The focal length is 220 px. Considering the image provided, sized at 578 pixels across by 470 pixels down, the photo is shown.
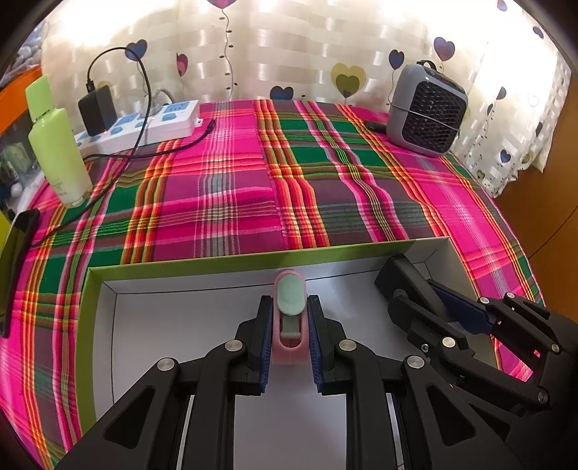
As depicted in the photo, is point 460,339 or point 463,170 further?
point 463,170

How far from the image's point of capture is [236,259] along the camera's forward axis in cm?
10.8

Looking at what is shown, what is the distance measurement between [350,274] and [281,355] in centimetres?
7.2

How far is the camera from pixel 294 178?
0.194 metres

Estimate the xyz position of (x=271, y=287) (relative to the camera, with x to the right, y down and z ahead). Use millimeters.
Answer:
(-11, 25, 134)

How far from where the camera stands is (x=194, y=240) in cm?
14.8

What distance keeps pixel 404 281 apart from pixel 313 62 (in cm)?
39.1

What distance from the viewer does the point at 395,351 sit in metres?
0.117

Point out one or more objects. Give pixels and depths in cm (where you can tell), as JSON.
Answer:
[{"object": "plaid cloth", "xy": [289, 181], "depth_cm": 19.0}, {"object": "black charger", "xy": [145, 122], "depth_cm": 18.8}, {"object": "green bottle", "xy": [57, 144]}, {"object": "grey fan heater", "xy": [428, 111], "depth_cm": 21.1}, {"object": "dark phone", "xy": [14, 253]}]

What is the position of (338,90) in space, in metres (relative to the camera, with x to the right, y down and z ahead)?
(0.098, -0.306, 0.353)

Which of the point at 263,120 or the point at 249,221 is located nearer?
the point at 249,221

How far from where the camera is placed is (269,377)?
0.345ft

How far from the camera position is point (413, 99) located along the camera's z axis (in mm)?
202

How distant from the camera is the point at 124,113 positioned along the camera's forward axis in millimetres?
285

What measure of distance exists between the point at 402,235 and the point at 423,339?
10.6cm

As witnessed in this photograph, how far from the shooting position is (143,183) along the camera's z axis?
0.577 ft

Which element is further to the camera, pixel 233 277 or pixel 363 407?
pixel 233 277

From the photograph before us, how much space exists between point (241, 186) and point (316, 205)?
0.213ft
